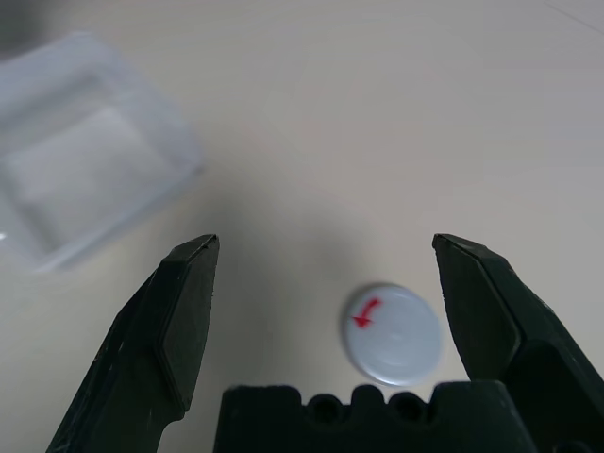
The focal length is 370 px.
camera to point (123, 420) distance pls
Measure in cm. 6.5 cm
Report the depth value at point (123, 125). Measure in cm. 26.5 cm
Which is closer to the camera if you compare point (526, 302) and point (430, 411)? point (430, 411)
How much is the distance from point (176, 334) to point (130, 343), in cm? 1.1 cm
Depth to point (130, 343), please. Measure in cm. 7.2 cm
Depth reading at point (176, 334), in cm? 8.1 cm
